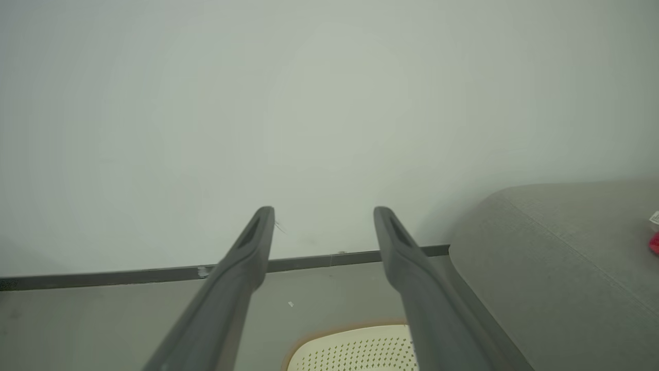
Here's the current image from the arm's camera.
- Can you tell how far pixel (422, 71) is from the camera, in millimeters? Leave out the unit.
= 488
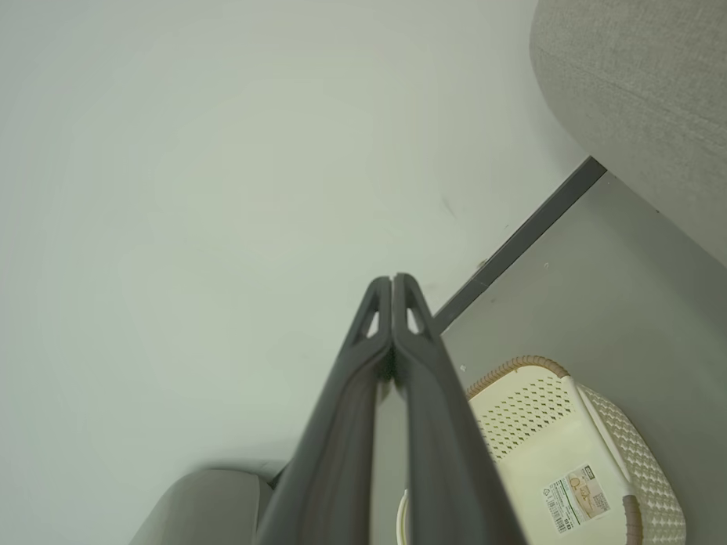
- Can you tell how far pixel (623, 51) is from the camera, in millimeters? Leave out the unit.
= 201
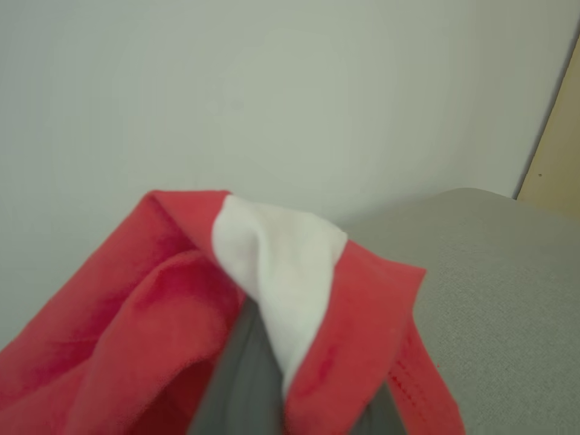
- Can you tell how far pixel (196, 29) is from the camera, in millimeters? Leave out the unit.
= 358
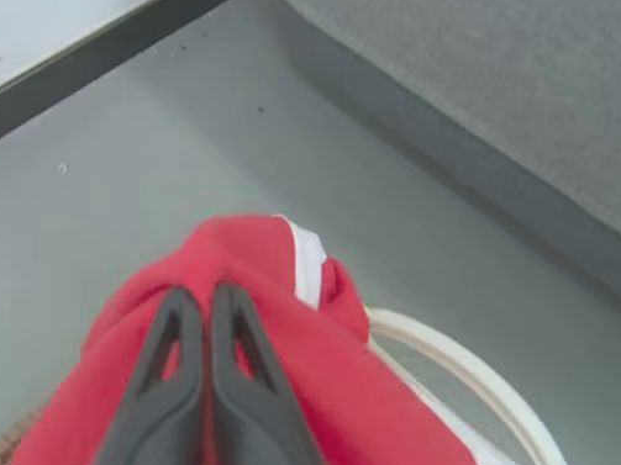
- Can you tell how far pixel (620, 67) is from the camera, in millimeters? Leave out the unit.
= 305
